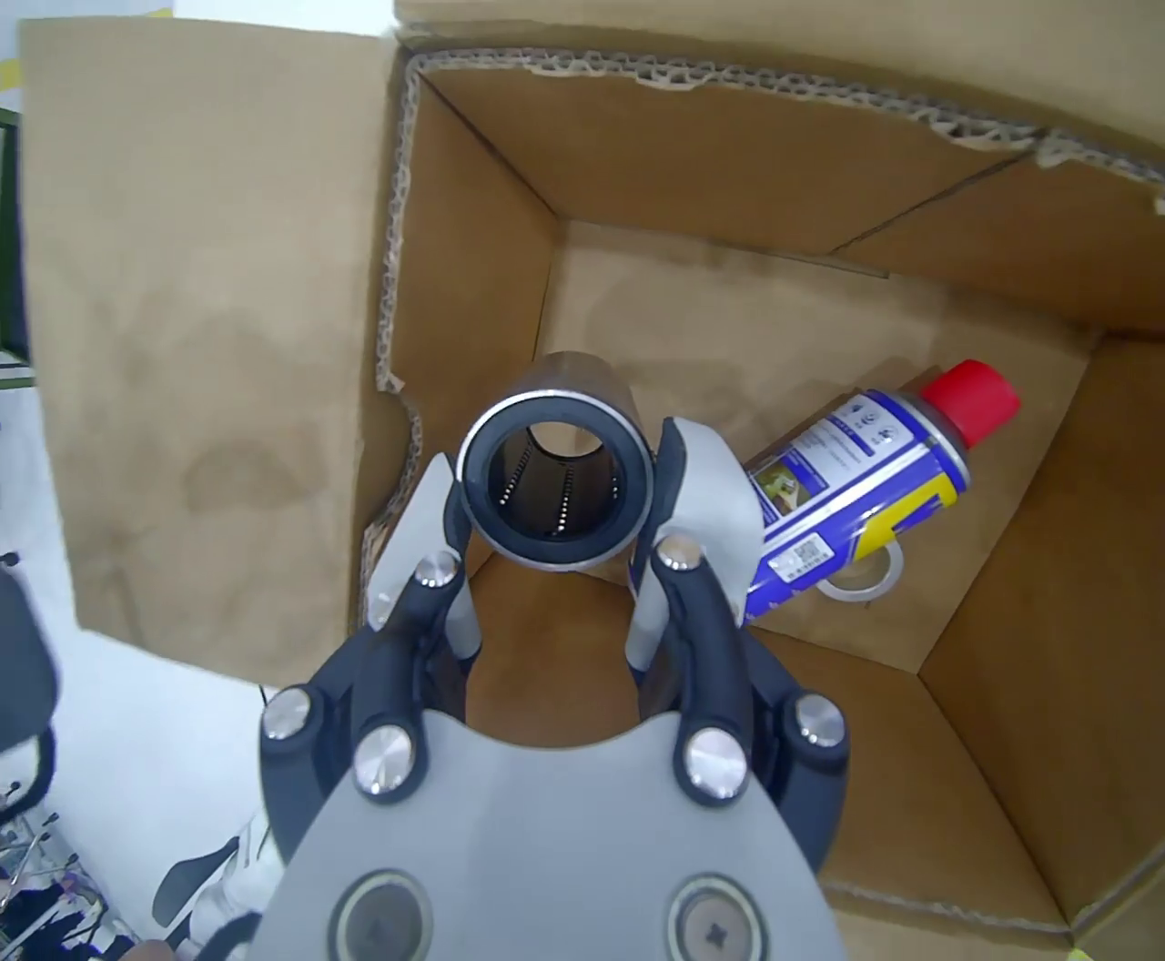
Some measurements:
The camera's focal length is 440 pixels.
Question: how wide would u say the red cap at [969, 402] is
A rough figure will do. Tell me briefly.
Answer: roughly 3 cm

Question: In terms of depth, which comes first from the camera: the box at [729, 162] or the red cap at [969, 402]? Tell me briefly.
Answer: The box is closest.

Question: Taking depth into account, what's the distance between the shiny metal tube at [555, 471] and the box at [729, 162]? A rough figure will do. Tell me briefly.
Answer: ~11 cm

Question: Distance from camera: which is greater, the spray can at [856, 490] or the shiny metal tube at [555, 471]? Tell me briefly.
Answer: It's the spray can.

